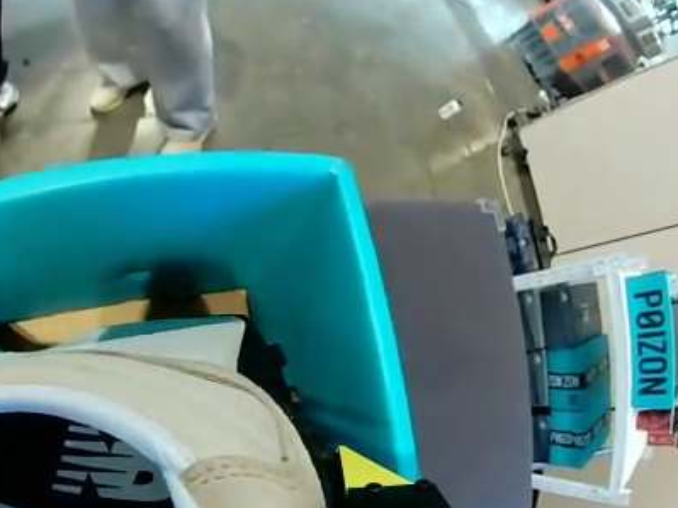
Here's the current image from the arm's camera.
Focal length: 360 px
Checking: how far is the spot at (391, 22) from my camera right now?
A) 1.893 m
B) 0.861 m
A) 1.893 m
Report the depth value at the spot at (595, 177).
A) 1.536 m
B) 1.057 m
A) 1.536 m
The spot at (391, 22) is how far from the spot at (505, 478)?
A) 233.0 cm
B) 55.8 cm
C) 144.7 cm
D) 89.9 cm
A) 233.0 cm
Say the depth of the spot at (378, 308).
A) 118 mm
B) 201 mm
A) 118 mm
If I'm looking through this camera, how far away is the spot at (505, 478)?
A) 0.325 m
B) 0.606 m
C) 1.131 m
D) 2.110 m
A) 0.325 m
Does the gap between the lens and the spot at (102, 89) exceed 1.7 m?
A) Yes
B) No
B) No
